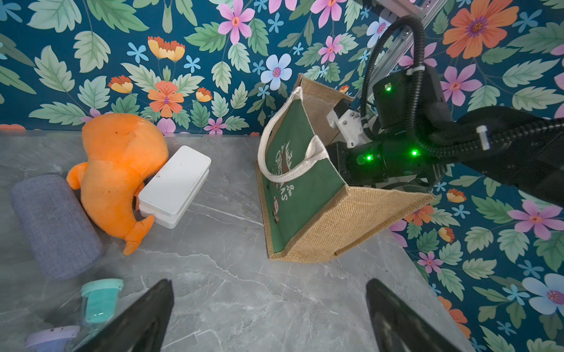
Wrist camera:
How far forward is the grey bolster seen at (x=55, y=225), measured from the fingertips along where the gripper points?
Approx. 14 centimeters.

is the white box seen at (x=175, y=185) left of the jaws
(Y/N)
Y.

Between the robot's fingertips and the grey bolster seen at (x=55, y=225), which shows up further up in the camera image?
The grey bolster seen at (x=55, y=225).

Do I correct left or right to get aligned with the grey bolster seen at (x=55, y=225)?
Left.

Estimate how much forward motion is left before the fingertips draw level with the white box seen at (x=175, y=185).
Approx. 24 centimeters.

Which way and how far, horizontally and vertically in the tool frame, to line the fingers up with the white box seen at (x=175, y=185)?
Left: 17 centimeters, down: 8 centimeters.

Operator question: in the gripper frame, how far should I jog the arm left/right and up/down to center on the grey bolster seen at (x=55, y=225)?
Left: 29 centimeters, down: 8 centimeters.

